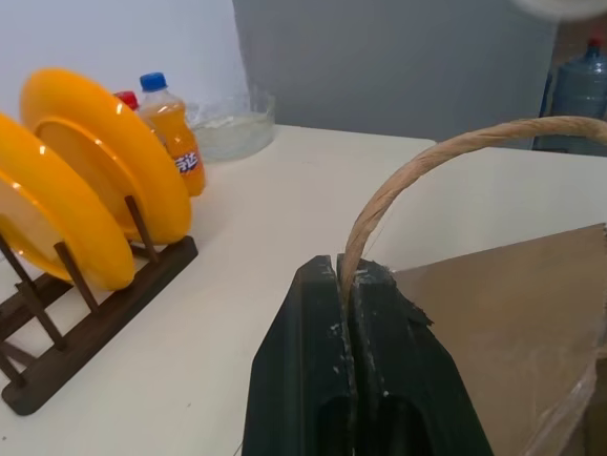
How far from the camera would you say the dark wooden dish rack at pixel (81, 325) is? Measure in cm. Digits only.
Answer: 35.0
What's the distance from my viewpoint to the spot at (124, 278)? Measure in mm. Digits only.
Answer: 354
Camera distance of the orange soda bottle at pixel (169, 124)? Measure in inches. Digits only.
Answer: 19.3
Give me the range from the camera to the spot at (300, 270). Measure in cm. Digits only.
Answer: 8.2
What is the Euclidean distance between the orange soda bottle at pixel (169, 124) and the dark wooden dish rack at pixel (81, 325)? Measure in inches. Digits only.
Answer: 9.9
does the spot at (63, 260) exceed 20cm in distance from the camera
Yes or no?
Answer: yes
